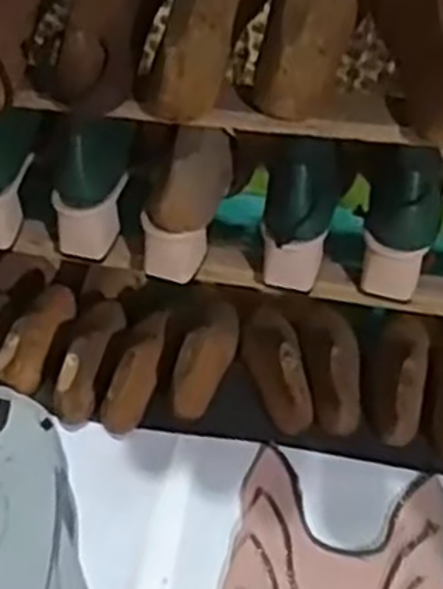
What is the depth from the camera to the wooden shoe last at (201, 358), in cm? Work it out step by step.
Opposite edges: (232, 304), (173, 415)
Real size parallel to the image plane ≈ 11.9 cm
Apparent size = √((232 - 173)² + (415 - 304)²) = 126 px
Focal length ≈ 880 px
Distance = focal length × real size / apparent size = 880 × 11.9 / 126 = 83.1 cm
